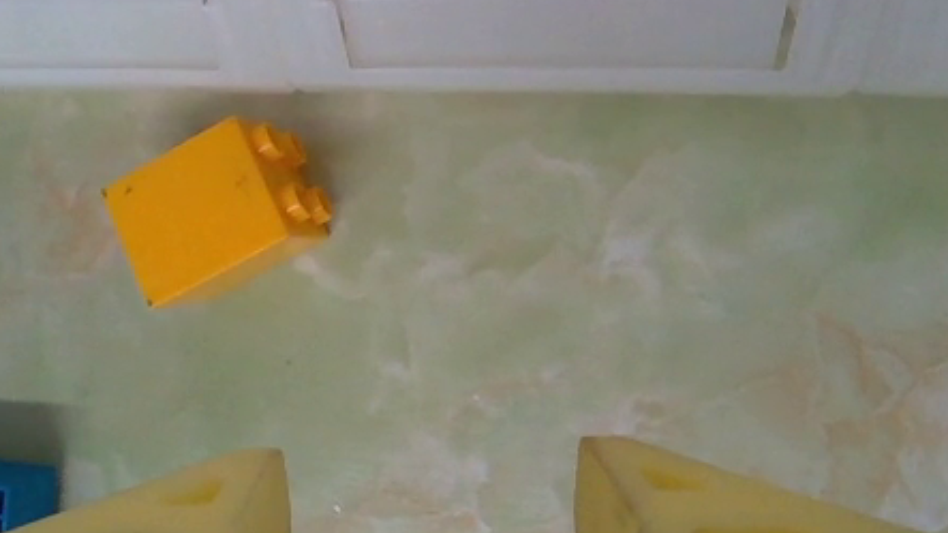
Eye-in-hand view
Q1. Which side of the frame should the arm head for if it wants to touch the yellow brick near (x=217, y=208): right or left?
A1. left

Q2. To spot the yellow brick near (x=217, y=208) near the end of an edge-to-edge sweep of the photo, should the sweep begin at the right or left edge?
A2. right

